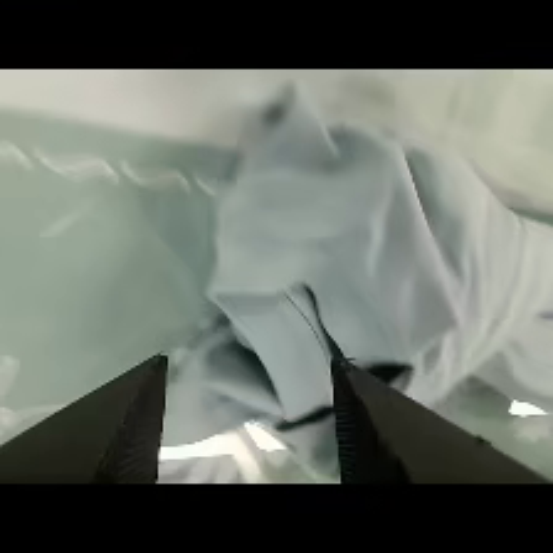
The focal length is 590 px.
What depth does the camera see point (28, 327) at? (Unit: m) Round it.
0.25 m.
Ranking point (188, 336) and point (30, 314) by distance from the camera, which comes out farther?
Point (188, 336).
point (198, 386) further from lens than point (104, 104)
Yep.
